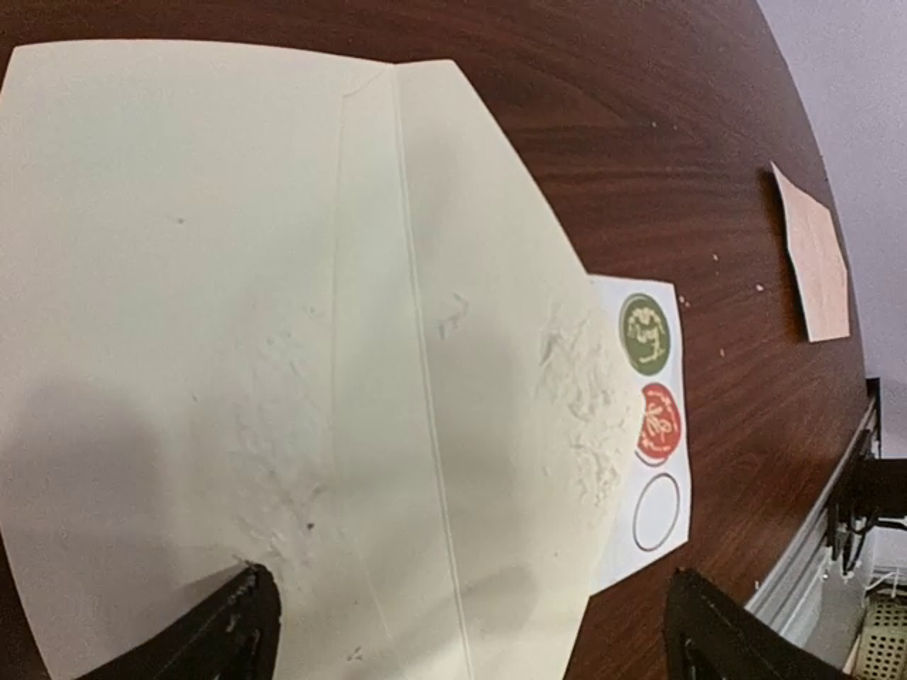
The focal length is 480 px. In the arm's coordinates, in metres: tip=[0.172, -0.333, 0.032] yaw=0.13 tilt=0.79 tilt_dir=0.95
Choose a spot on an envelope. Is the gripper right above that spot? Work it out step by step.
Envelope: pixel (213, 285)
Spot straight below the gripper: (412, 568)
Error right in the picture ≈ -0.052 m
Error up in the picture ≈ 0.067 m
Picture right, in the arm's axes = (cos(yaw), sin(yaw)) = (cos(0.13), sin(0.13)) = (0.992, 0.130)
Picture up, in the arm's axes = (-sin(yaw), cos(yaw)) = (-0.130, 0.992)
Move = error right × picture right + error up × picture up = -0.052 × (0.992, 0.130) + 0.067 × (-0.130, 0.992) = (-0.060, 0.060) m
Target = tip + move = (0.172, -0.333) + (-0.060, 0.060) = (0.112, -0.273) m
Distance to move = √((-0.060)² + 0.060²) = 0.085 m
Lined up (within 0.02 m)? 0.085 ≥ 0.02, so no
